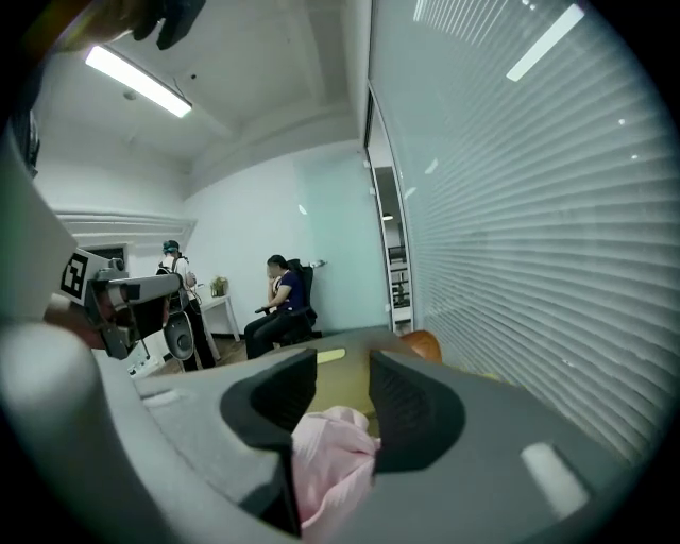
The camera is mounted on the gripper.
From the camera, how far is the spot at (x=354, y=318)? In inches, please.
81.4 in.
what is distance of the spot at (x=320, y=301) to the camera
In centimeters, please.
208.3 cm.
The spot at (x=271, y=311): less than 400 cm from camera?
Yes.
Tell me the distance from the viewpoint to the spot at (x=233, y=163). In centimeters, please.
198.8 cm.
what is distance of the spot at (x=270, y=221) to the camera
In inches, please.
78.7 in.
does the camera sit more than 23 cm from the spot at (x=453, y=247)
Yes.
